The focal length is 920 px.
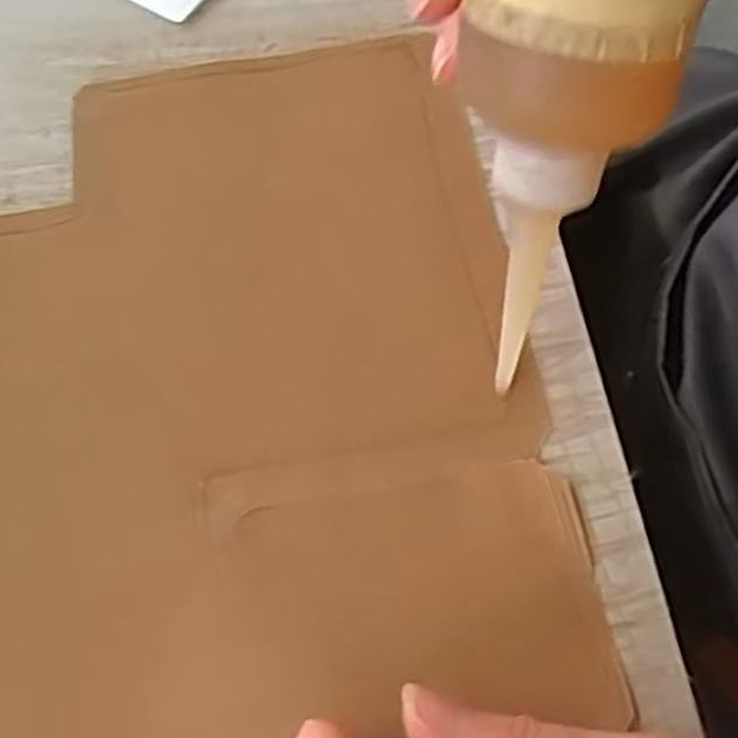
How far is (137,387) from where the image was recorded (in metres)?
0.29

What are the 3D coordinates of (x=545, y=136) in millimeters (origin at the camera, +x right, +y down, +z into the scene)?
(44, -58, 220)

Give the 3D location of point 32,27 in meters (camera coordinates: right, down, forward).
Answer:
(-0.132, -0.134, 0.348)

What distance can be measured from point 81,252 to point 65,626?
0.12 m

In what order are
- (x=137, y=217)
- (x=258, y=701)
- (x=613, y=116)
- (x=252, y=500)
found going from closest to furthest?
(x=613, y=116) < (x=258, y=701) < (x=252, y=500) < (x=137, y=217)

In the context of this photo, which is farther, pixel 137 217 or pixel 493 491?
pixel 137 217

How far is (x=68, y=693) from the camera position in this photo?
25.3 centimetres

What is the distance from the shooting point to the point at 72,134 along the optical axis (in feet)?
1.08

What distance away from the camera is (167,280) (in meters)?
0.30

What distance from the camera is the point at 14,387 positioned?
0.957 feet

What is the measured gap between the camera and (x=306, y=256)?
0.31 metres

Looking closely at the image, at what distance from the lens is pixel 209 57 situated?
0.34 m

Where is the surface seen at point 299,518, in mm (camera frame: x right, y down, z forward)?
(-20, 42, 270)

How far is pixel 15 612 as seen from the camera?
262 millimetres

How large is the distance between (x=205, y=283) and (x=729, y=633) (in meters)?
0.21

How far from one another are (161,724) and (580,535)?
0.403ft

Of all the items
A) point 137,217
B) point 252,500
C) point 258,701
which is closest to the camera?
point 258,701

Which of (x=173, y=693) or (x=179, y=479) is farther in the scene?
(x=179, y=479)

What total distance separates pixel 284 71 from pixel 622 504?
0.647ft

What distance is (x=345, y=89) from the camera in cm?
33.1

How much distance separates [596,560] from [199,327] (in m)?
0.14

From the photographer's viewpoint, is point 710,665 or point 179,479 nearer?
point 179,479

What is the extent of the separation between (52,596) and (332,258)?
131mm
